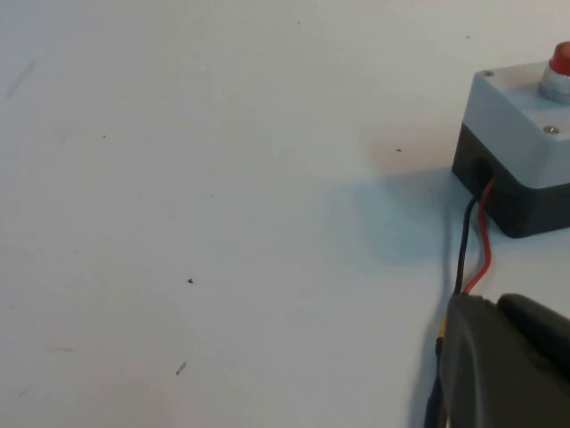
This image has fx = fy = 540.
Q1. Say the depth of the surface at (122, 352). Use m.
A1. 0.259 m

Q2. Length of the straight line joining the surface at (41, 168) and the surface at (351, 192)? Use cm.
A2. 21.4 cm

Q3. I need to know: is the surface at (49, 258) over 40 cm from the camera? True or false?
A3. false

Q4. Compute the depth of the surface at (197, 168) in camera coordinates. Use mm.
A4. 367 mm

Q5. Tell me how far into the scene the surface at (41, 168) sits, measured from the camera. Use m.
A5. 0.376 m

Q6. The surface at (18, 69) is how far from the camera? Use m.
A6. 0.494 m

